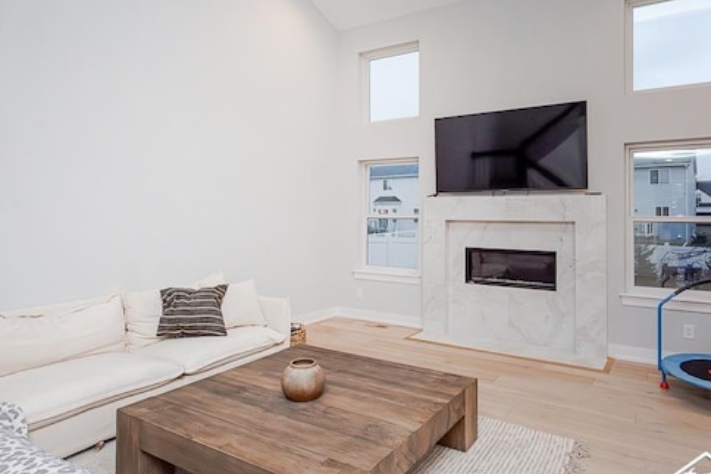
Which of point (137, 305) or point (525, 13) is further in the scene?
point (525, 13)

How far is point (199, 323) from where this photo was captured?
3488mm

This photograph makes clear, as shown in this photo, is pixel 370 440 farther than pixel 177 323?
No

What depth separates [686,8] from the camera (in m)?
3.74

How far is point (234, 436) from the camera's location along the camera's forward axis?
1942 mm

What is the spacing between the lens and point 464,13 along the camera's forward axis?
4758mm

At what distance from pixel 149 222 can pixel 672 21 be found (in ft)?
16.0

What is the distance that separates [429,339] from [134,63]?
12.2 feet

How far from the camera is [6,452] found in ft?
5.77

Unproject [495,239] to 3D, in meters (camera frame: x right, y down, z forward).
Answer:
(1.46, 0.03, 4.64)

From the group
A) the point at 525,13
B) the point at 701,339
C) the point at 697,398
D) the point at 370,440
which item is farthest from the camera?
the point at 525,13

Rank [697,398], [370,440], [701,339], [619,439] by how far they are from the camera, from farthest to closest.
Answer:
[701,339], [697,398], [619,439], [370,440]

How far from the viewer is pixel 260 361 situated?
9.46 ft

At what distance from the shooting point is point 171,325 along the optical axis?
3466 millimetres

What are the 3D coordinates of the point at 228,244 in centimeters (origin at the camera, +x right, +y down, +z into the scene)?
(-125, 7, 454)

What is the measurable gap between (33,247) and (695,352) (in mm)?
5155

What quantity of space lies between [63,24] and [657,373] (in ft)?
17.4

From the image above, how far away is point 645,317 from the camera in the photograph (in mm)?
3886

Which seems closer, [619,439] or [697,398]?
[619,439]

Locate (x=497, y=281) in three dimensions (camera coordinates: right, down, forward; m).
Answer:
(1.49, 0.46, 4.68)

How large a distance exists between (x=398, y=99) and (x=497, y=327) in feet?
9.52

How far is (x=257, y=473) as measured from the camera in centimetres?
173

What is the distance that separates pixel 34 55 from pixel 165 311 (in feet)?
6.60
